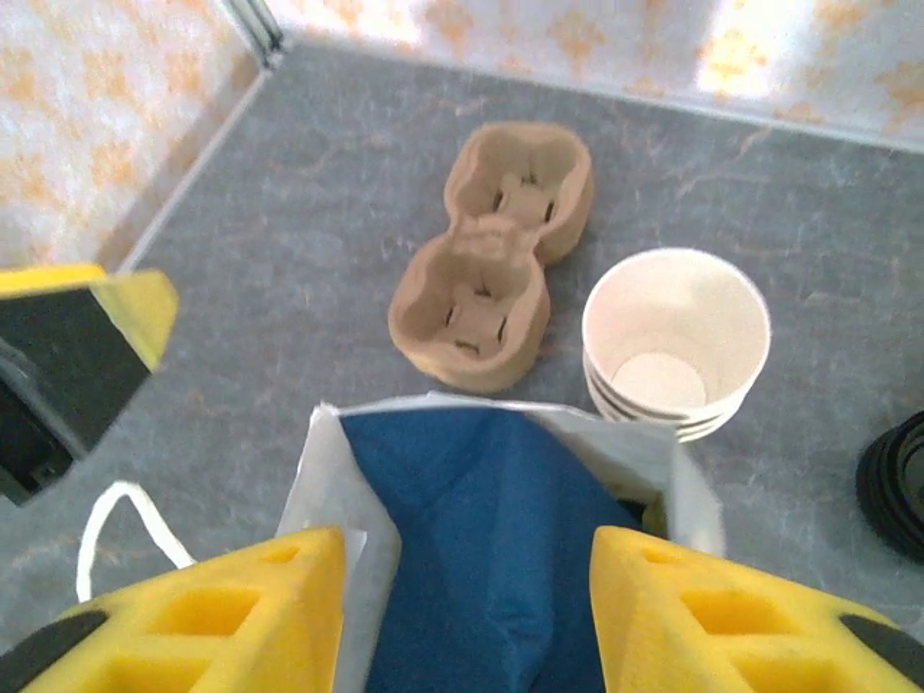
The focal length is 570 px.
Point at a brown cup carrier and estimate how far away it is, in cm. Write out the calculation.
Position in the image: (469, 303)
Opposite edges: (445, 381), (539, 123)
Size in the image = sqrt((539 - 445)**2 + (381 - 123)**2) = 275 px
Real size ~ 21.7 cm
Distance from the camera = focal length * real size / size in the image = 570 * 21.7 / 275 = 45.0 cm
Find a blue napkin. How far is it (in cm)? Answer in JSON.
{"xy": [524, 627], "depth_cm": 18.2}
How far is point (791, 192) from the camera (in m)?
0.464
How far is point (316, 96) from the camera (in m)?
0.650
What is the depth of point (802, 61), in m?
0.462
